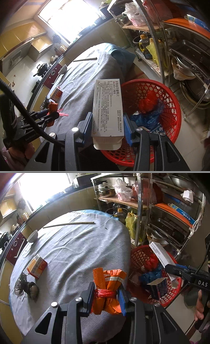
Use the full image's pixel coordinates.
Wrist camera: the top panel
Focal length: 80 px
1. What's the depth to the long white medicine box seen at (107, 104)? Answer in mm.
roughly 120 mm
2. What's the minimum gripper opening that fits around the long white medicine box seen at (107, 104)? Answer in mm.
roughly 42 mm
